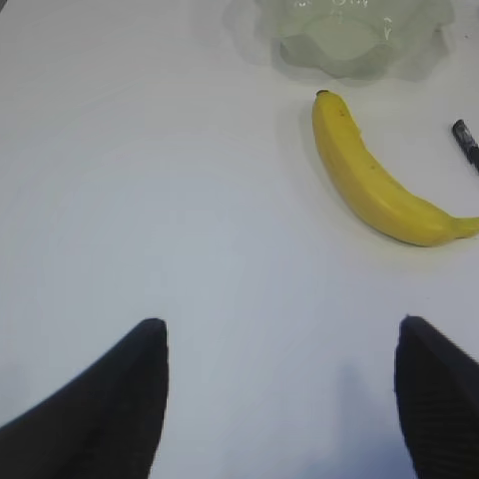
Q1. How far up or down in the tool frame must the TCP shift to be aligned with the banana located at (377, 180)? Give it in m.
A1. down 0.035

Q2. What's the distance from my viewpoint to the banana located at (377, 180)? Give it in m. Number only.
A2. 0.391

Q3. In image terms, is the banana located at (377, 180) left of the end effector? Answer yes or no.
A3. No

